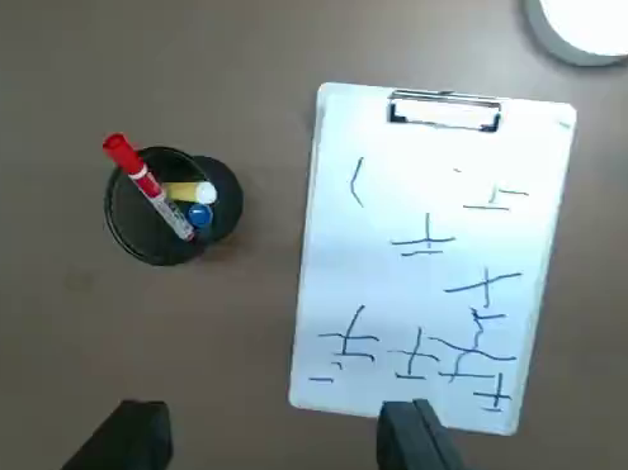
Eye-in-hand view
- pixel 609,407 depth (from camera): 46 centimetres
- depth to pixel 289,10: 44 centimetres
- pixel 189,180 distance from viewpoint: 38 centimetres
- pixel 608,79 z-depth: 42 centimetres
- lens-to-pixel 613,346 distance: 45 centimetres
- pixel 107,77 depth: 46 centimetres
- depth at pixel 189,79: 45 centimetres
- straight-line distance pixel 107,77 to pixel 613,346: 53 centimetres
